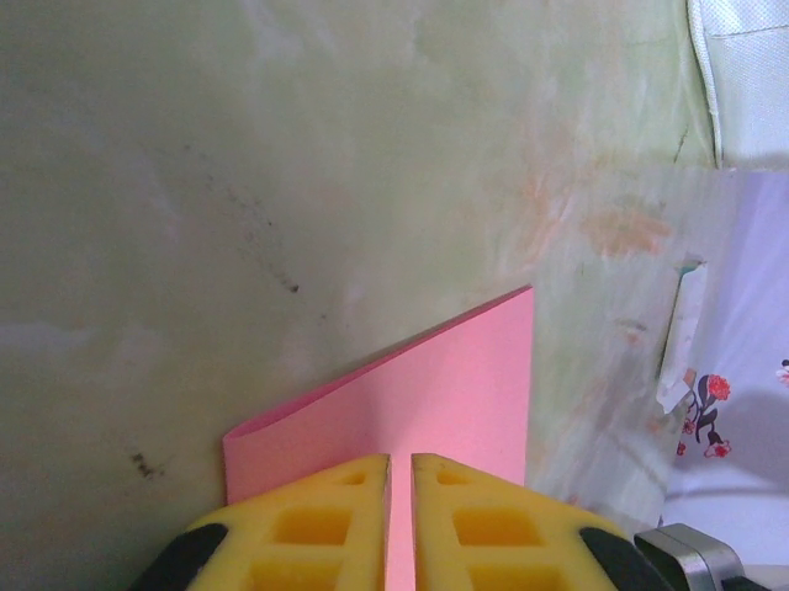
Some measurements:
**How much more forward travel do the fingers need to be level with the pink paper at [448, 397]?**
0.020 m in the pointing direction.

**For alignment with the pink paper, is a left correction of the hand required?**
no

